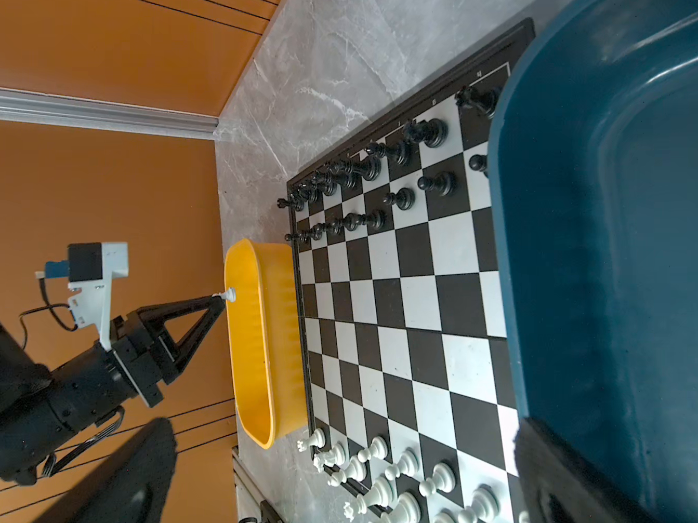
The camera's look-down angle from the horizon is 33°.
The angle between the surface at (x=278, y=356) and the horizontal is 85°.
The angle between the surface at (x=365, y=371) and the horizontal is 1°.
